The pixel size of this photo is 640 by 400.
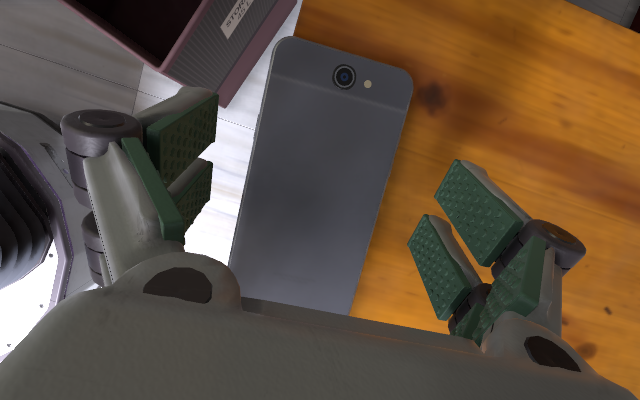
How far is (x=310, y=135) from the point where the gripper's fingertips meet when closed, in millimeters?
40

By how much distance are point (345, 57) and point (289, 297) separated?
0.14 meters

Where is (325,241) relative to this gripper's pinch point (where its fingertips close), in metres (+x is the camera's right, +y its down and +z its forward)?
(0.000, 0.030, 0.039)

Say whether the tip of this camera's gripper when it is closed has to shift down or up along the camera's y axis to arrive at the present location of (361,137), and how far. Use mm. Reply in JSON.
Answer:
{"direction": "up", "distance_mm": 27}

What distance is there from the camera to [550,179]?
18.2 cm

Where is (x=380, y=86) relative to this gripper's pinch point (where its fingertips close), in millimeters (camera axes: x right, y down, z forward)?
(29, -54, 26)

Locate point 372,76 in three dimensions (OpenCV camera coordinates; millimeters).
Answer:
(28, -65, 154)

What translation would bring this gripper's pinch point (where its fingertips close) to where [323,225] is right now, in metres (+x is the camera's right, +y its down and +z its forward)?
(-0.001, 0.021, 0.037)

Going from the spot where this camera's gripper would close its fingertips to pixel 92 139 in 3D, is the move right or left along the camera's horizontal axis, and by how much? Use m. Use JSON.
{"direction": "left", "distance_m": 0.053}

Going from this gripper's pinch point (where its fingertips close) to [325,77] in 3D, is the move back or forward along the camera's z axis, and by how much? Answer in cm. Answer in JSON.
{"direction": "forward", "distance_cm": 2.3}

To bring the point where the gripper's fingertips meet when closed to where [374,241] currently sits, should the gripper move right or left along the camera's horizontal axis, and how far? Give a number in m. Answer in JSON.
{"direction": "right", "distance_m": 0.030}

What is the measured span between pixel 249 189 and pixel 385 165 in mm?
76

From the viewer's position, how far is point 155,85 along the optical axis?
2.533ft

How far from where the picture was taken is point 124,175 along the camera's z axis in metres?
0.06

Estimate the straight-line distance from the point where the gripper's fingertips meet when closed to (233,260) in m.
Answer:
0.07

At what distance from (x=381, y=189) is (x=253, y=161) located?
0.237 feet

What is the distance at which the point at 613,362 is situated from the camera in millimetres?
212

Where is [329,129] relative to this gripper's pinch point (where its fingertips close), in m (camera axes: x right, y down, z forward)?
(0.002, -0.031, 0.028)

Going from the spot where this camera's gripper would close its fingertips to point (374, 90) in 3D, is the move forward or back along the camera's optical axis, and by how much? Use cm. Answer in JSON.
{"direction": "forward", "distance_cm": 2.7}

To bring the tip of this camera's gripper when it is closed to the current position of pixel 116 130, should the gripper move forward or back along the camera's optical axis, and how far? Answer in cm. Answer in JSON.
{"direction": "back", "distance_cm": 6.1}
